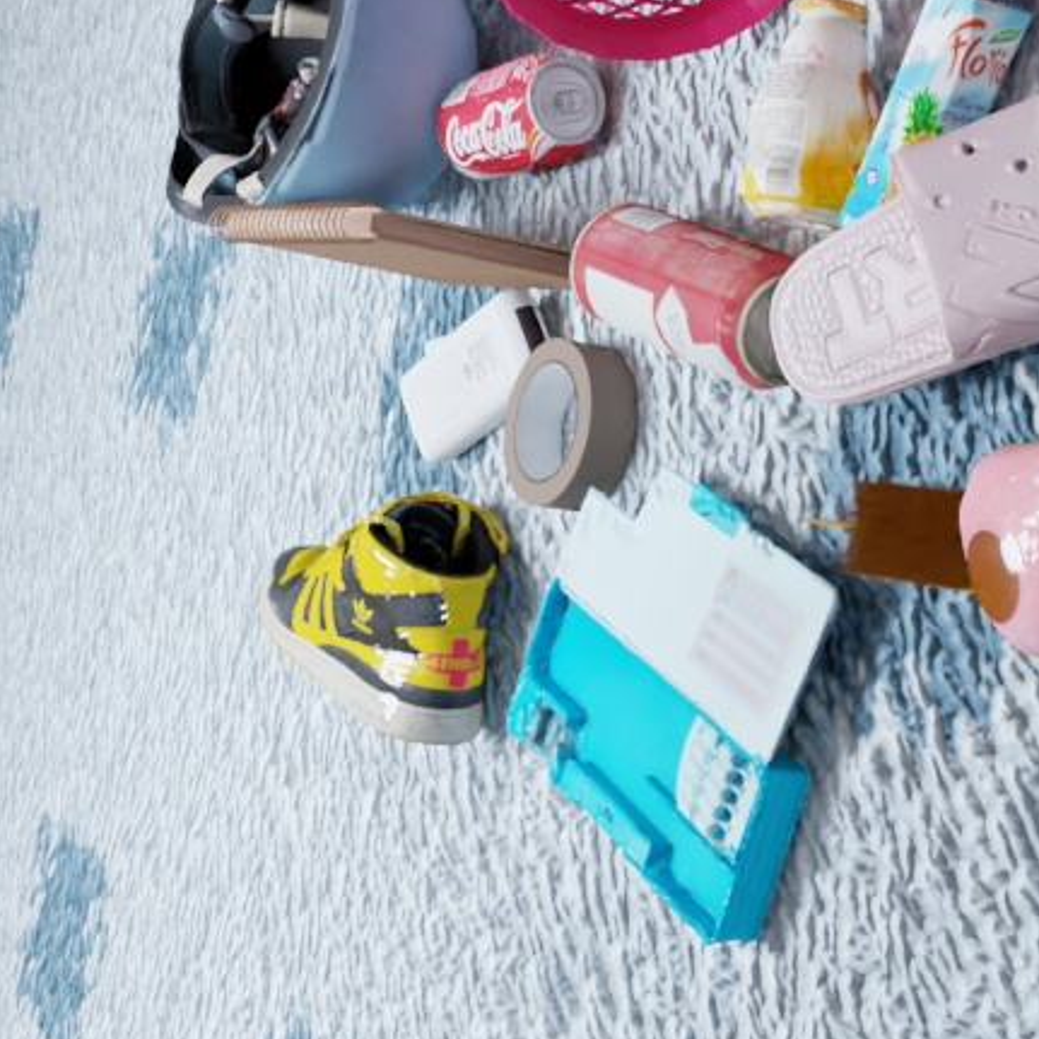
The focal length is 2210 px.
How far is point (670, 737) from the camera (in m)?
1.073
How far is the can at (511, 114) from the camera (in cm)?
129.7
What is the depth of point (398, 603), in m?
1.278
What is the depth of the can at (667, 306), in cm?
110.5
